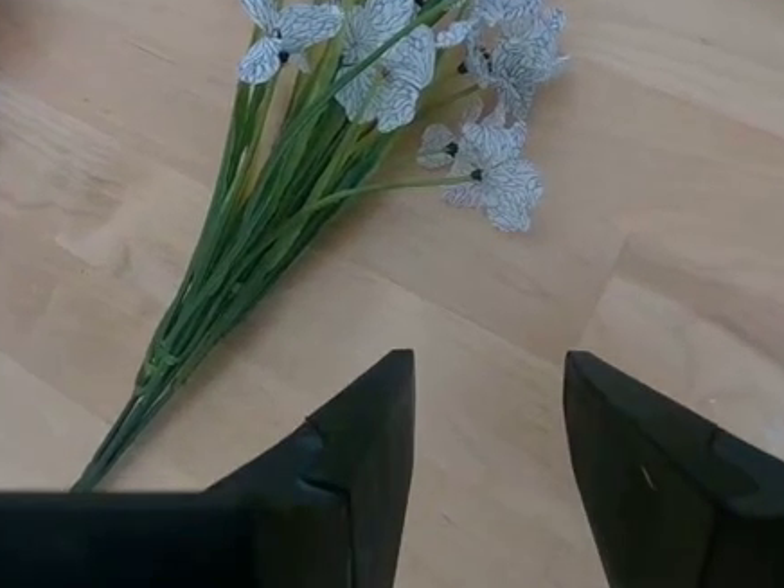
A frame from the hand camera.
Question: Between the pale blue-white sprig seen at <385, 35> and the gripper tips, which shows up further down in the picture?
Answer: The gripper tips

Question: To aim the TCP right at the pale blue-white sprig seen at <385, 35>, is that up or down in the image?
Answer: up

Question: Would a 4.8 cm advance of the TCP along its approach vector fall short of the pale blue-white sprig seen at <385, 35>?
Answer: Yes

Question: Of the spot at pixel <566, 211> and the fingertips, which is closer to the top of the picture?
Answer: The spot at pixel <566, 211>

